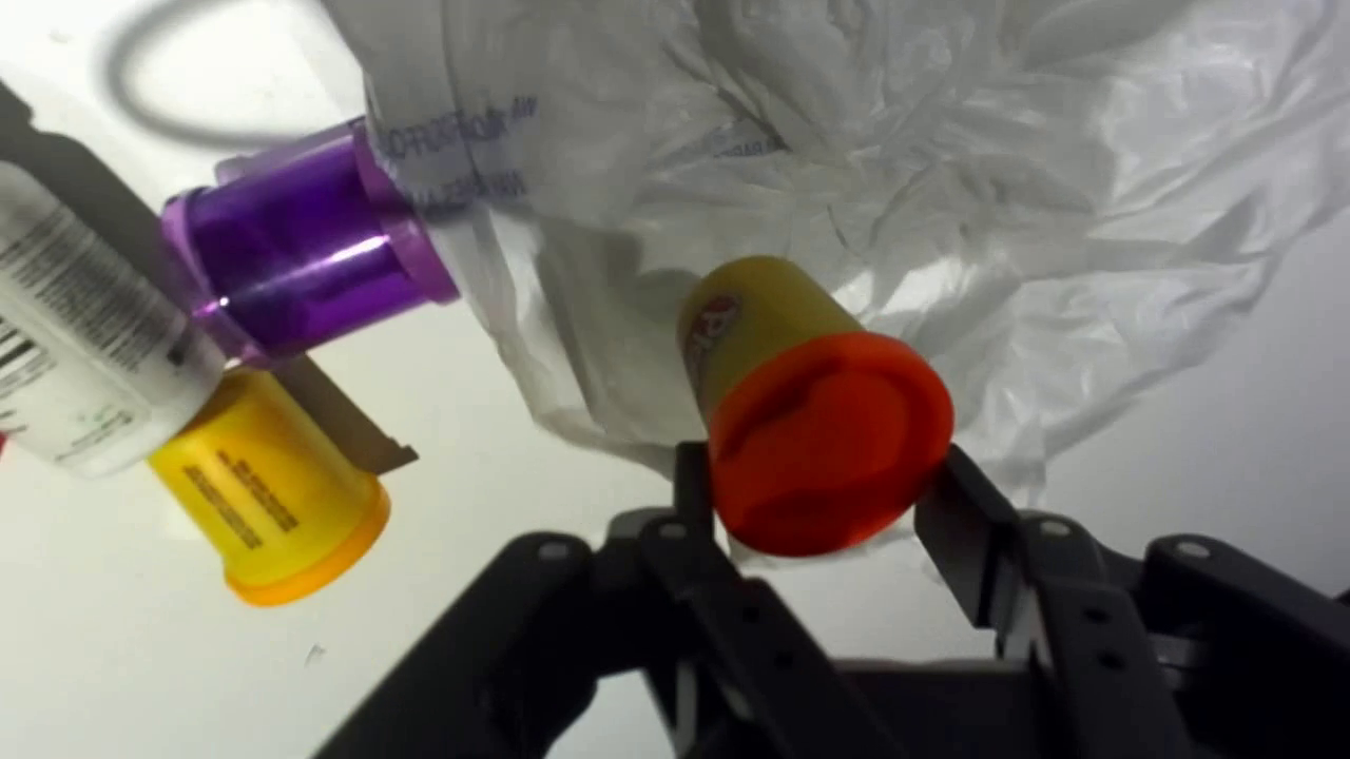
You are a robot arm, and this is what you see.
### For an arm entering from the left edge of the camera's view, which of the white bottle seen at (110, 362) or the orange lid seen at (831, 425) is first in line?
the white bottle

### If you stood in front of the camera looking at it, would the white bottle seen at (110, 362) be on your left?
no

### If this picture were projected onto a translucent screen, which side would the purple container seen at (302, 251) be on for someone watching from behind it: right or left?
right

